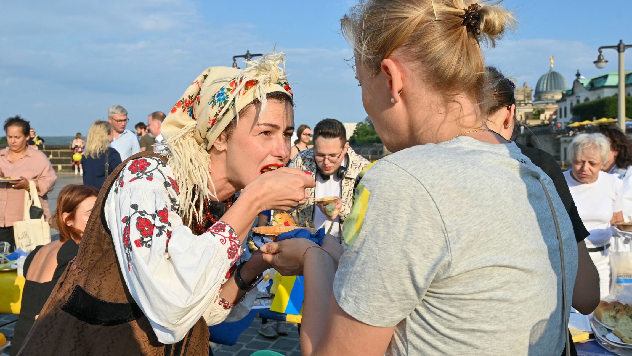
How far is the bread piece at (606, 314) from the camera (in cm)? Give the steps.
Opposite edges: (594, 310), (616, 323)
Real size ≈ 15.3 cm
Apparent size = √((616 - 594)² + (323 - 310)²) = 26 px
Focal length ≈ 490 px
Distance = focal length × real size / apparent size = 490 × 15.3 / 26 = 288.3 cm
